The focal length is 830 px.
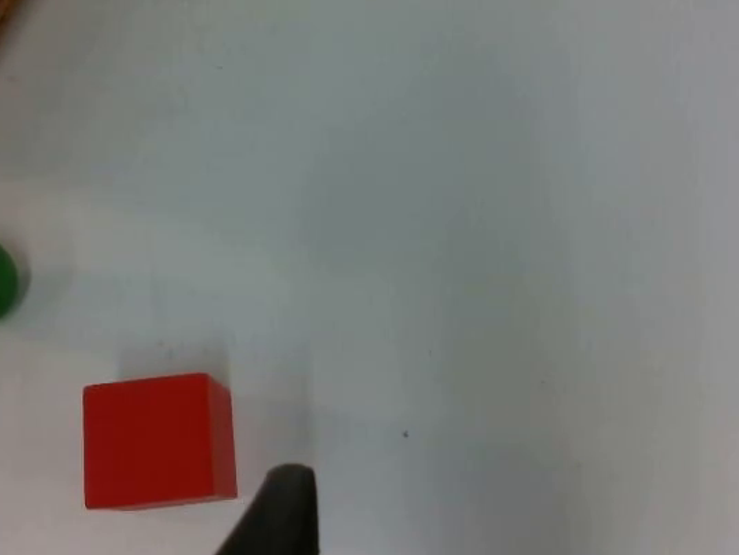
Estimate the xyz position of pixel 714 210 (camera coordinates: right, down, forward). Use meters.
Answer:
(0.162, -0.031, 0.400)

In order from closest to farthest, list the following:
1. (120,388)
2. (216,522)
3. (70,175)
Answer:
(120,388) < (216,522) < (70,175)

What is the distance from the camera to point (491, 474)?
36.5 cm

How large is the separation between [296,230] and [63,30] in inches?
6.54

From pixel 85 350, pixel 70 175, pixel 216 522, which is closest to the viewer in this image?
pixel 216 522

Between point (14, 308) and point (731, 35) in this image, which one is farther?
point (731, 35)

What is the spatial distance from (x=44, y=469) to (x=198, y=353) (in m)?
0.083

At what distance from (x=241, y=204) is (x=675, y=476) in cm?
23.2

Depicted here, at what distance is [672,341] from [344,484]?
16.0 cm

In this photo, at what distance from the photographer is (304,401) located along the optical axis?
0.376 m

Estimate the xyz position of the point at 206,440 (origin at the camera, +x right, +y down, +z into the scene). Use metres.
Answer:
(-0.063, 0.063, 0.322)

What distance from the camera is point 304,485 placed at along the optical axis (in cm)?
10.7

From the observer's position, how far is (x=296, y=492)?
4.12 inches

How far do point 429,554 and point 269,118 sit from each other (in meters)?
0.221

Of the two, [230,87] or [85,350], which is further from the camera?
[230,87]

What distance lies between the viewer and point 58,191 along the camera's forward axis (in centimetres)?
41.1

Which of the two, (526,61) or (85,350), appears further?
(526,61)

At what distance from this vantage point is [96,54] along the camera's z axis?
43.4 centimetres

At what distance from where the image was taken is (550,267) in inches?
15.48

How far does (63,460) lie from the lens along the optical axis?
0.370 m

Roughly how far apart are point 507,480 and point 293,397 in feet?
0.331

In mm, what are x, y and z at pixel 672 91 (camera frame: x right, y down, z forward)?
(148, -91, 420)

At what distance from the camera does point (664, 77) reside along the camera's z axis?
42.2 centimetres
